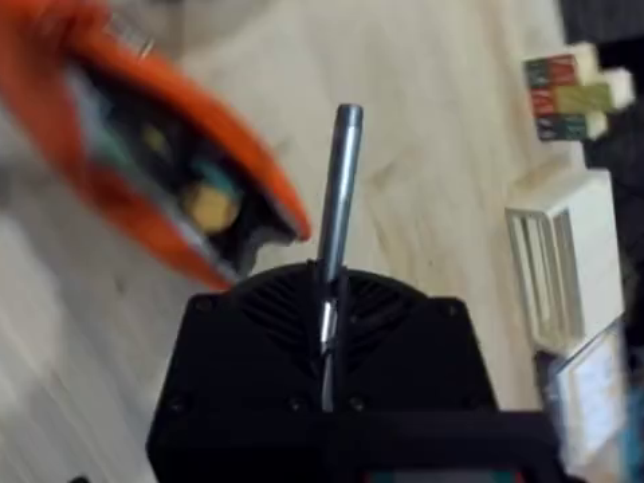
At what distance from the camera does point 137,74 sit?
0.242 metres

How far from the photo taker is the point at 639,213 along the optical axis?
7.657ft

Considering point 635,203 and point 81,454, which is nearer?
point 81,454

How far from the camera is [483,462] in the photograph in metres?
0.097

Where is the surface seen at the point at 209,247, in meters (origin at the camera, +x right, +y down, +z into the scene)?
(-0.066, 0.004, 0.291)

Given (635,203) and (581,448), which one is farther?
(635,203)

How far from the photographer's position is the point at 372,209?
443mm

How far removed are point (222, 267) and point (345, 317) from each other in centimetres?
16.3

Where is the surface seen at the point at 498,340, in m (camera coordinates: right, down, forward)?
(0.203, 0.114, 0.568)

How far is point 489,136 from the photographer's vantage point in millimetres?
506

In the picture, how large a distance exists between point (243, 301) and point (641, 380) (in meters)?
2.564

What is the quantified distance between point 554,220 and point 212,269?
0.385m

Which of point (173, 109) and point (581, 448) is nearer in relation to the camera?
point (173, 109)

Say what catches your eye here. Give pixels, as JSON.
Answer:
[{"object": "silver pen", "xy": [337, 188]}]

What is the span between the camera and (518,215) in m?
0.526

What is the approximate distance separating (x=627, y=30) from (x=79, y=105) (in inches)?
99.56

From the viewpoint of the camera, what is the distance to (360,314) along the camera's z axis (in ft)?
0.510

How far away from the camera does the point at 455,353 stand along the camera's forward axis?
0.438ft
